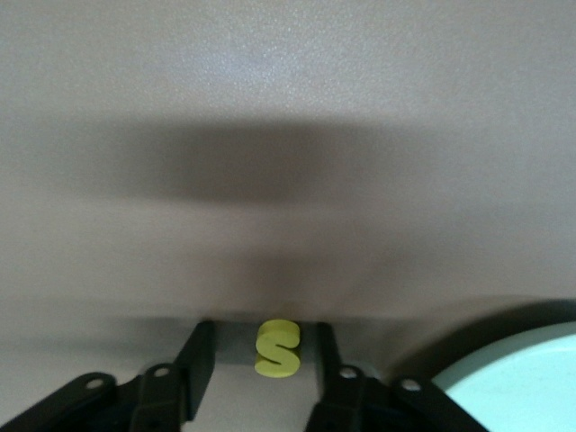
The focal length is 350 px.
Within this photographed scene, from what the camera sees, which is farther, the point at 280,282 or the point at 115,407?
the point at 280,282

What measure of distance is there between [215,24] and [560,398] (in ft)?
0.710

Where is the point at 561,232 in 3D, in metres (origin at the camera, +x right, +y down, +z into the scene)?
(0.112, 0.006, 0.143)

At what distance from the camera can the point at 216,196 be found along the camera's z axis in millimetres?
139

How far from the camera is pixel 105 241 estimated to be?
14.4 cm

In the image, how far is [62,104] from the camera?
0.424 feet

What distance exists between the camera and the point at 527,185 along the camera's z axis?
0.452 feet

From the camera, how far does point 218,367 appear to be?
0.161 metres

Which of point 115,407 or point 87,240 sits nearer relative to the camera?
point 115,407

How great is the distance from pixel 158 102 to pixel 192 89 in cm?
1.4

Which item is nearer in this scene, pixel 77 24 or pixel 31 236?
pixel 77 24

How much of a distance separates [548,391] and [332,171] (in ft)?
0.465

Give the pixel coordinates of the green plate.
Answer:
[522,378]

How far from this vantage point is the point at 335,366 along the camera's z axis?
12.0 cm

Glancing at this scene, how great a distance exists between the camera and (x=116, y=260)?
0.146m

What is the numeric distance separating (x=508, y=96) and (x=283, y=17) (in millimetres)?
88

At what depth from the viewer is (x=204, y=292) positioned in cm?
15.1

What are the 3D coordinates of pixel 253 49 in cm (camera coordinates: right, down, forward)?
(-1.3, -6.0, 12.4)
